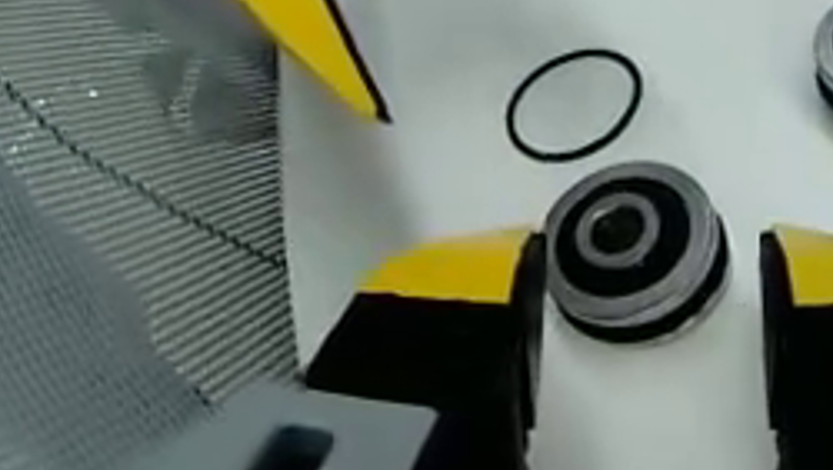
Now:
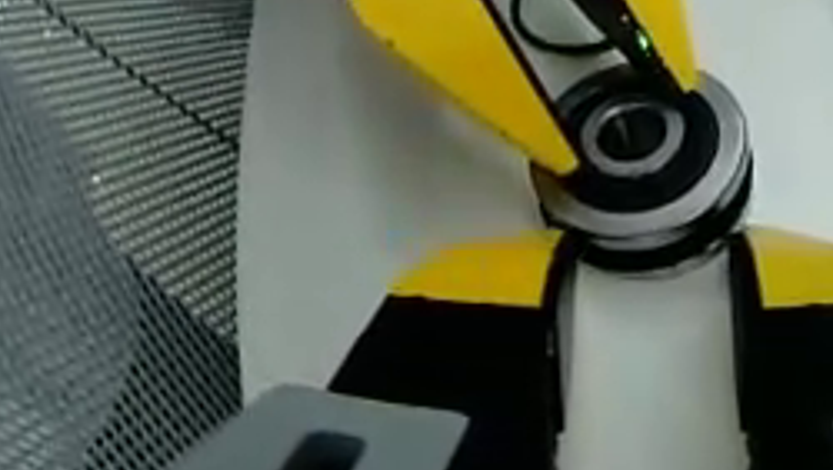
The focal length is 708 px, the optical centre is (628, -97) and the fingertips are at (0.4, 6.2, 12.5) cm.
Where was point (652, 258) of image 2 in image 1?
[647, 330]
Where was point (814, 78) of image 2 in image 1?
[773, 154]
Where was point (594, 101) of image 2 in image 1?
[585, 203]
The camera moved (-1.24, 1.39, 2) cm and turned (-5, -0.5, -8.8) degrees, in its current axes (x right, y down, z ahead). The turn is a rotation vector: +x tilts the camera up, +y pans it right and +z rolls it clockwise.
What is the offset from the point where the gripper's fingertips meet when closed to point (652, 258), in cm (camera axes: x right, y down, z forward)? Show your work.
Match in image 1: (647, 330)
Lens distortion: too large to triangulate
Depth by eye ≈ 11.5 cm
Right of the camera ≈ 0.4 cm
Down from the camera ≈ 6.3 cm
Offset = (right, down, depth) − fingertips = (0.4, 6.3, 11.5) − (0.4, 6.2, 12.5) = (0.0, 0.1, -1.0) cm
Would closing now pinch that exact spot? yes
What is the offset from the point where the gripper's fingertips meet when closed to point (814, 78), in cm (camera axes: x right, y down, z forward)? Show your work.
Match in image 1: (773, 154)
Lens distortion: large, but it mostly cancels out here
With the camera's turn undone = (773, 154) rotated by (5, 0.5, 8.8) degrees = (741, 106)
Disparity in x = 741 − 814 = -73 px
Pixels from centre = 741 − 628 = 113 px
Depth = (focal length × move right − pixels from centre × move ahead) / disparity = (708 × (-1.24) − 113 × 2) / (-73) = (-877.92 − 226) / (-73) = -1103.92 / (-73) = 15.1 cm
Right of the camera ≈ 4.2 cm
Down from the camera ≈ 3.9 cm
Offset = (right, down, depth) − fingertips = (4.2, 3.9, 15.1) − (0.4, 6.2, 12.5) = (3.8, -2.3, 2.6) cm
Would closing now pinch that exact spot? no
